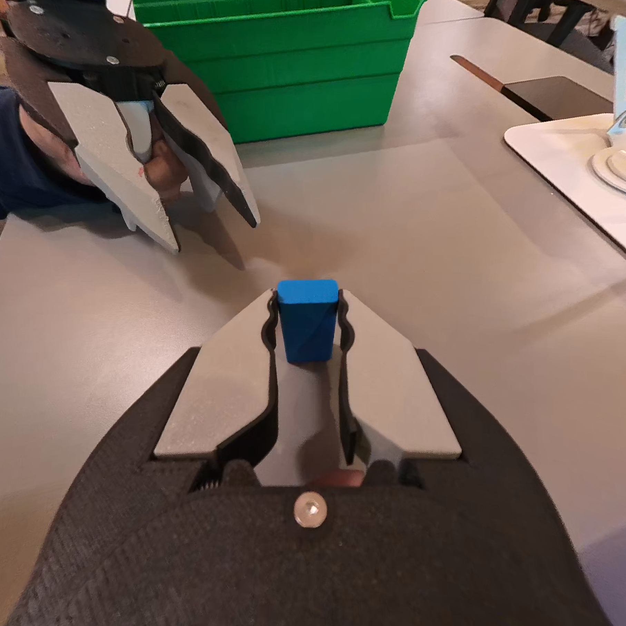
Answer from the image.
Prompt: Work out how far point column 36, row 157 is from the camera's viewpoint. Use mm.
Response: ~219 millimeters

Prompt: depth from camera for point column 240, row 430
Use mm.
Response: ~66 millimeters

Prompt: how far apart point column 50, row 271 and point column 200, row 60
Use mm.
Response: ~224 millimeters

